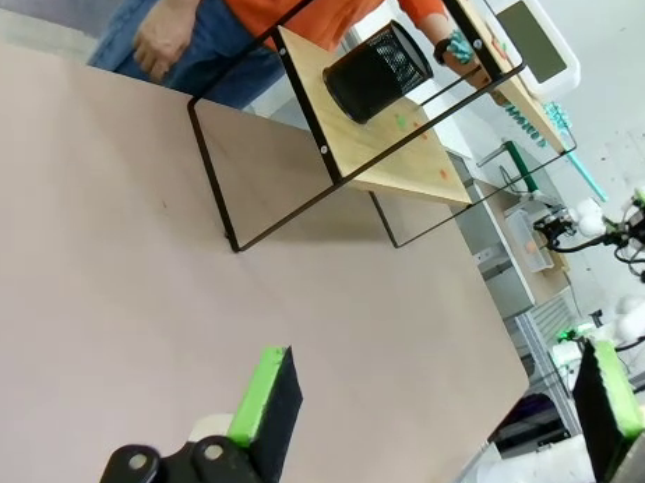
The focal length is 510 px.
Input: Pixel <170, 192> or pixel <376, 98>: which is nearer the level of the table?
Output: Pixel <170, 192>.
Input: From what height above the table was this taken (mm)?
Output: 366 millimetres.
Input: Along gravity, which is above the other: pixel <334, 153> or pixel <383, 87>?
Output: Pixel <383, 87>.
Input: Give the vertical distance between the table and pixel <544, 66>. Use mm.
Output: 377 millimetres.
